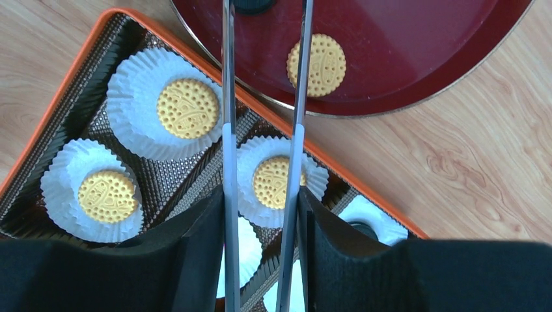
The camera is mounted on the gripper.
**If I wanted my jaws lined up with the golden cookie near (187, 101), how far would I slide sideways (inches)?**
left by 2.4

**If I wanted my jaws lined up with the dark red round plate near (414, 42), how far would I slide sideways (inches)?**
right by 5.0

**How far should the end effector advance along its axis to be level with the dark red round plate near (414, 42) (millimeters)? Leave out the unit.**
146

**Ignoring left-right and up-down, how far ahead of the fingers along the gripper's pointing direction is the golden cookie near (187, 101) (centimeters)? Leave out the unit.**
9.2

